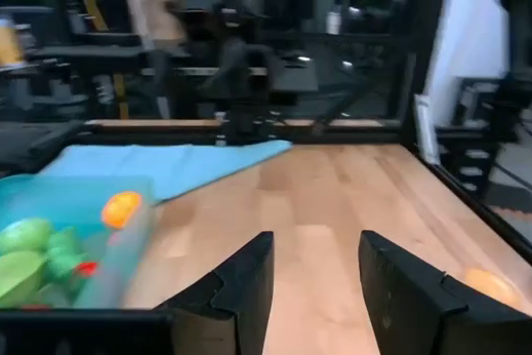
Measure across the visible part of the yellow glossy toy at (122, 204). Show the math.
True size ≈ 4.9 cm
Opposite edges: (108, 226), (132, 192)
Size in pixels = √((132 − 108)² + (226 − 192)²) = 42 px
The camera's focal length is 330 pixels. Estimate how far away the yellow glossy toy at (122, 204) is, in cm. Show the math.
Distance from the camera = focal length × true size / size in pixels = 330 × 4.9 / 42 = 38.5 cm
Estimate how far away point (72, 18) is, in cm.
95.4
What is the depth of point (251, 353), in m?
0.074
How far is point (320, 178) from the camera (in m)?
0.592
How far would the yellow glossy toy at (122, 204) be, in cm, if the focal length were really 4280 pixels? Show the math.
Distance from the camera = focal length × true size / size in pixels = 4280 × 4.9 / 42 = 499.3 cm
